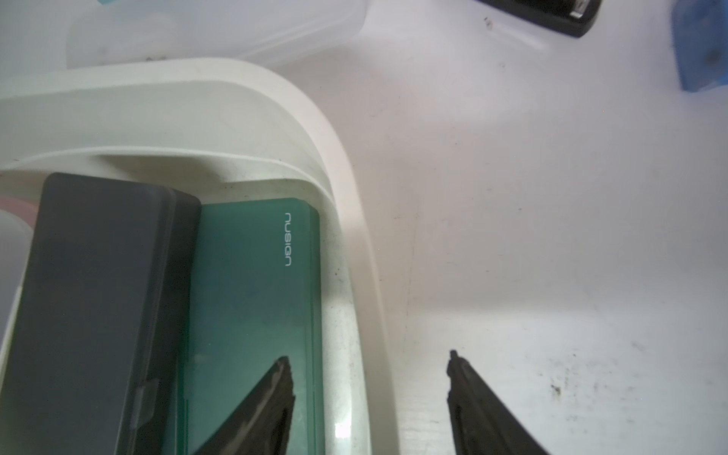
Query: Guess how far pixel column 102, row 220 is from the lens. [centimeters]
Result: ~13 centimeters
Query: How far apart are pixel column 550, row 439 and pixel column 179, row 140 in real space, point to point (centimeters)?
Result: ~25 centimeters
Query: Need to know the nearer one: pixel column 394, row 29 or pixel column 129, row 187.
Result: pixel column 129, row 187
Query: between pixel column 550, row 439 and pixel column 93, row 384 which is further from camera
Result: pixel column 550, row 439
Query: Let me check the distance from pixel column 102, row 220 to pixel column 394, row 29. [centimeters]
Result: ~20 centimeters
